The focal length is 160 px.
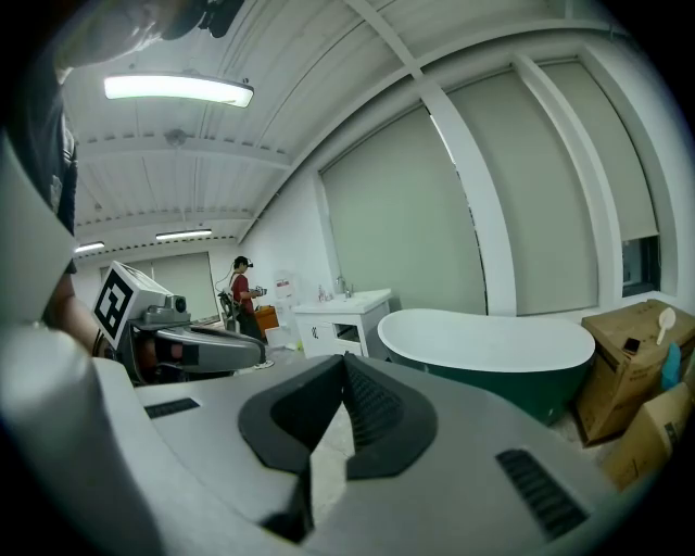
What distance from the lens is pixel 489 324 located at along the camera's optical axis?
908 millimetres

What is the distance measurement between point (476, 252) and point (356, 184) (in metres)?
1.418

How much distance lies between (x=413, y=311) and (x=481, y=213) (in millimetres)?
908

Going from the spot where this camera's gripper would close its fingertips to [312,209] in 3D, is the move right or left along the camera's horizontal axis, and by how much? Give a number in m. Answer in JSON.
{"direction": "left", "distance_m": 0.478}

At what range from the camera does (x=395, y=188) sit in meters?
1.458

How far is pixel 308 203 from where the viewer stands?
212.5 centimetres

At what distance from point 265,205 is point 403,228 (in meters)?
2.754

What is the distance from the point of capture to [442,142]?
1.082 meters

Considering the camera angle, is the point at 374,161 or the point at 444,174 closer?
the point at 444,174

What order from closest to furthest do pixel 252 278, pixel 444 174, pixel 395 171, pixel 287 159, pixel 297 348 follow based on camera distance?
1. pixel 444 174
2. pixel 395 171
3. pixel 287 159
4. pixel 297 348
5. pixel 252 278

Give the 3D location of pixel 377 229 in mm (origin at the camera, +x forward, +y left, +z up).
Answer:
(1670, -307, 468)

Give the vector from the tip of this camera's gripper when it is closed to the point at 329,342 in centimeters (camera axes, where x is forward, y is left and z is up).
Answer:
(136.1, 16.7, -59.1)

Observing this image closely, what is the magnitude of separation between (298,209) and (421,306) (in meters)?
2.123

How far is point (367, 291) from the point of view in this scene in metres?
1.817

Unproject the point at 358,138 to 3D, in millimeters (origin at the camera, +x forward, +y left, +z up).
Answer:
(1589, -126, 1588)

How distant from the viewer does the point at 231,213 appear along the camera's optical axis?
298.6cm

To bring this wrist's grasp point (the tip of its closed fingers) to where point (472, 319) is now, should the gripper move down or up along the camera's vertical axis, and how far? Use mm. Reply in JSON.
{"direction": "down", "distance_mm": 278}

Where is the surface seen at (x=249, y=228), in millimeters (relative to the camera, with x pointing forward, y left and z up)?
(3753, 2537, 1172)

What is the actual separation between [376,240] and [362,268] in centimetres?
36.9

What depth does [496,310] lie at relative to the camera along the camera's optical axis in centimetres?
93.7

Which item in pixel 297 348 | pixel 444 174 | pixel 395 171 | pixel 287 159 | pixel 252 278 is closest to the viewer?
pixel 444 174

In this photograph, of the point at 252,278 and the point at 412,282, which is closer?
the point at 412,282

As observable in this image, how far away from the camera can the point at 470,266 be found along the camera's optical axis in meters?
1.145

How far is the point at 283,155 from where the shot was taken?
1.912 meters

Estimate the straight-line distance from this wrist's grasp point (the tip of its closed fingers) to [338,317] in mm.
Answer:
1270

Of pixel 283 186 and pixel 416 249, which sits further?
pixel 283 186

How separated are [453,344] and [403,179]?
149.6cm
